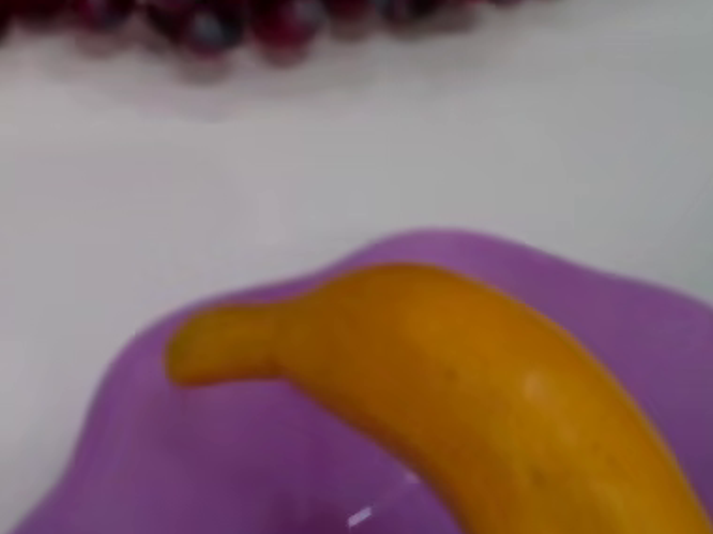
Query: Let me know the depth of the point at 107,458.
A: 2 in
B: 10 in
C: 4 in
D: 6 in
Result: B
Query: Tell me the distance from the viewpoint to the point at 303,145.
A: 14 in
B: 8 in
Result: A
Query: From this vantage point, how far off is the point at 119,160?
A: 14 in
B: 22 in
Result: A
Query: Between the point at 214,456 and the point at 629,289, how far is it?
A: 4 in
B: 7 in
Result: A
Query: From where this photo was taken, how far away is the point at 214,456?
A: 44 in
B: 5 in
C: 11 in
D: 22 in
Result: C
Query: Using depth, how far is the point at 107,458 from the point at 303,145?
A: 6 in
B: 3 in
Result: A
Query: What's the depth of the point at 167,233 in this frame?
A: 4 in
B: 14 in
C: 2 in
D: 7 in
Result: B
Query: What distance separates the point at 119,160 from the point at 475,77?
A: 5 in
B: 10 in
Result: A
